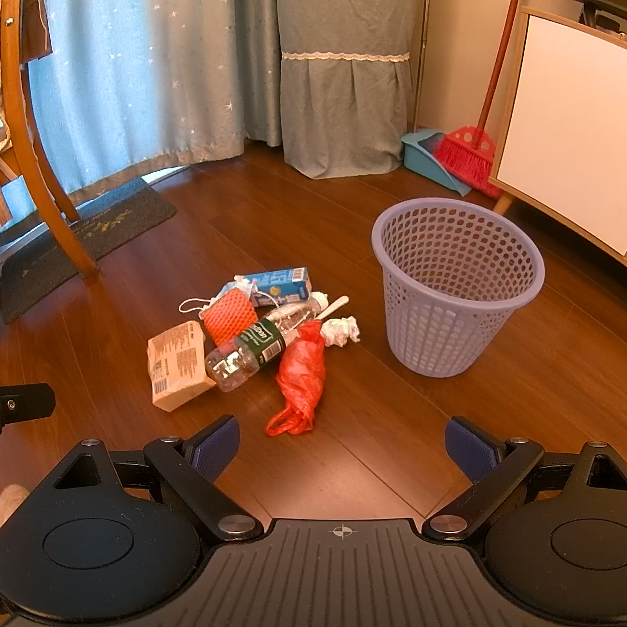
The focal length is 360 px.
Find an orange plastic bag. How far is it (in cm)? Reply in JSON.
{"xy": [301, 371], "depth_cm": 49.9}
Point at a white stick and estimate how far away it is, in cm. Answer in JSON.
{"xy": [341, 301], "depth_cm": 57.9}
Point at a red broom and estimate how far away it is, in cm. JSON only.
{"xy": [467, 151], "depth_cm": 81.7}
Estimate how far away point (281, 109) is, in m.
0.88
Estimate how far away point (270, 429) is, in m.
0.51
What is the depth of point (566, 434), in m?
0.45
